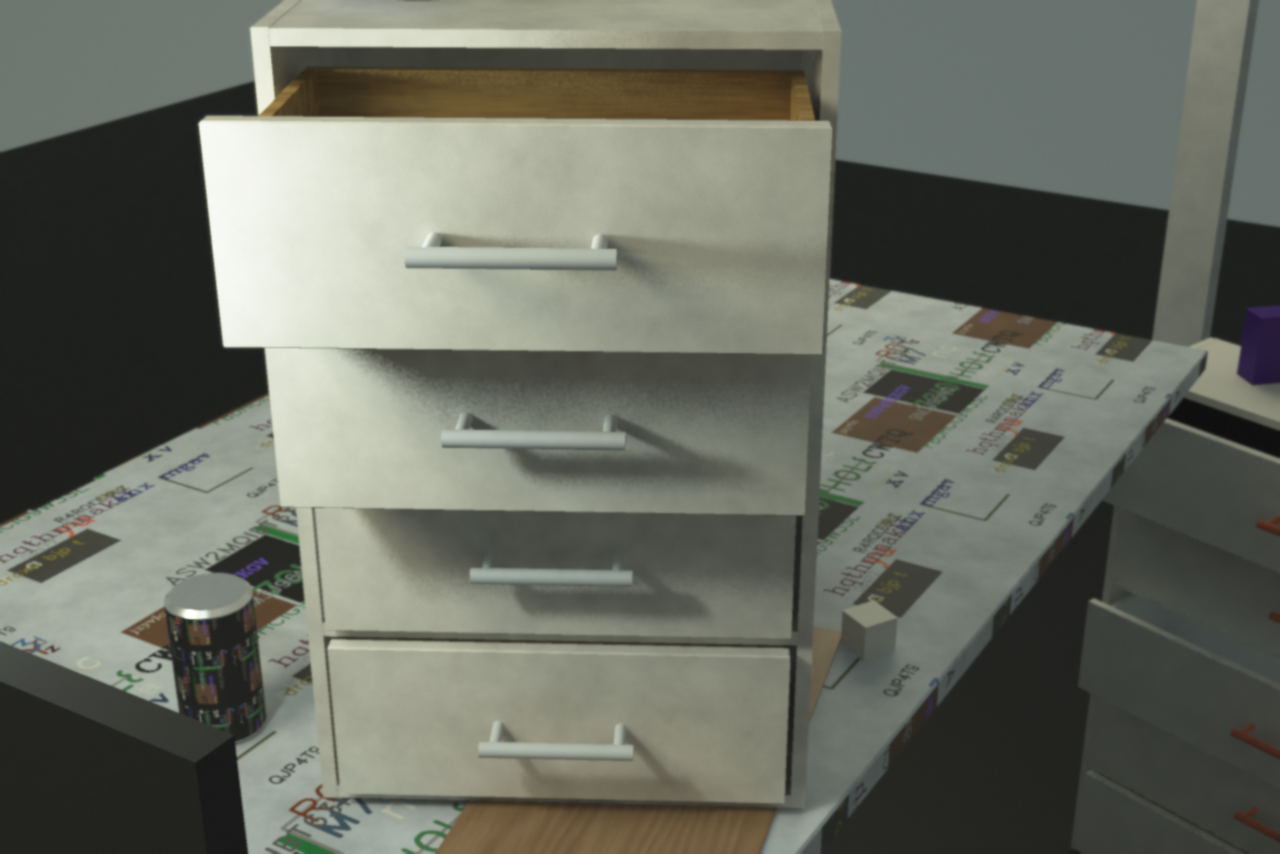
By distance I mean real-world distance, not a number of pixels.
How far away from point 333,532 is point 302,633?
350 millimetres

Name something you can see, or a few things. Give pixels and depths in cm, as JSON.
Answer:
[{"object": "can", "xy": [216, 653], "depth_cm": 128.3}]

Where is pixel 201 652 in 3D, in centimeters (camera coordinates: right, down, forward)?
(-33.0, 17.0, 128.1)

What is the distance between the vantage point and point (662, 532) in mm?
1143

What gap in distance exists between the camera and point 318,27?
3.373ft

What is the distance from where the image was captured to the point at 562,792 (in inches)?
48.59

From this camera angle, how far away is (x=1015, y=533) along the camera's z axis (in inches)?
64.61

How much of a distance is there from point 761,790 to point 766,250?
490 mm

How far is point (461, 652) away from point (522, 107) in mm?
378

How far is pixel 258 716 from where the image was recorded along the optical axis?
1.330m

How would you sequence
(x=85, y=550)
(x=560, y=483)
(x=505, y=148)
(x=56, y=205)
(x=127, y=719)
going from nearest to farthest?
(x=127, y=719), (x=505, y=148), (x=560, y=483), (x=85, y=550), (x=56, y=205)

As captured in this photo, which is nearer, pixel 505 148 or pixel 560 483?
pixel 505 148

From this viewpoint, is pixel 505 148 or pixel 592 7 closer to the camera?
pixel 505 148

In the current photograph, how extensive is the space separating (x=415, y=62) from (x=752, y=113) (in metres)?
0.298

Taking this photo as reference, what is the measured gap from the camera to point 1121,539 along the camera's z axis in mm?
2298

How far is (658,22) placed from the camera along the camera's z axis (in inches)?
40.97

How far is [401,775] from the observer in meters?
1.234

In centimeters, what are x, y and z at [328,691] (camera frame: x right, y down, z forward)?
(-22.3, 19.0, 122.1)
